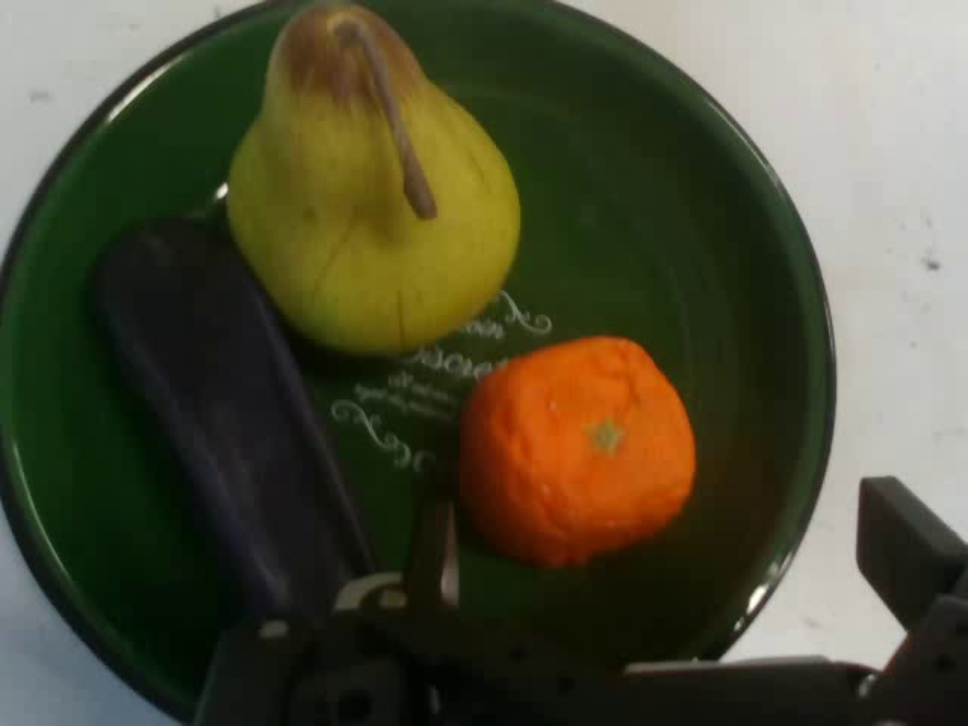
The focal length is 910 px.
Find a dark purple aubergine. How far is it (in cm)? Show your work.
Pixel: (229, 410)
Edges: (171, 447), (302, 384)
Size in pixels = sqrt((302 - 171)^2 + (447 - 384)^2) = 145 px
Physical size ≈ 3.4 cm
Distance from the camera = focal length * physical size / size in pixels = 910 * 3.4 / 145 = 21.3 cm
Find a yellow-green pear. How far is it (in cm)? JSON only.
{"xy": [371, 212], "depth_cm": 21.3}
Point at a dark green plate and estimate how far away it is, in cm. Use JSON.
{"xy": [711, 182], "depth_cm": 27.5}
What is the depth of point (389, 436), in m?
0.263
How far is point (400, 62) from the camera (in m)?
0.204
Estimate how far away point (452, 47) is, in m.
0.279
